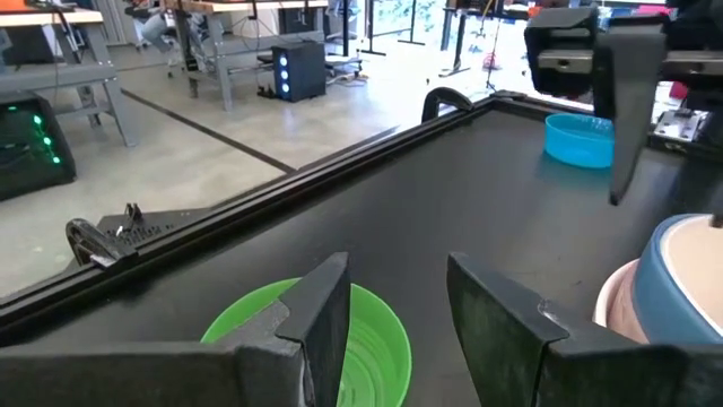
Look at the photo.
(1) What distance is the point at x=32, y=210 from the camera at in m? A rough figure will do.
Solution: Somewhere near 1.7 m.
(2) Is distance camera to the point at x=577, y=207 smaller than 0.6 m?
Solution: yes
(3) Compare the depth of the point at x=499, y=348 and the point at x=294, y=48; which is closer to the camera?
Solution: Going with the point at x=499, y=348.
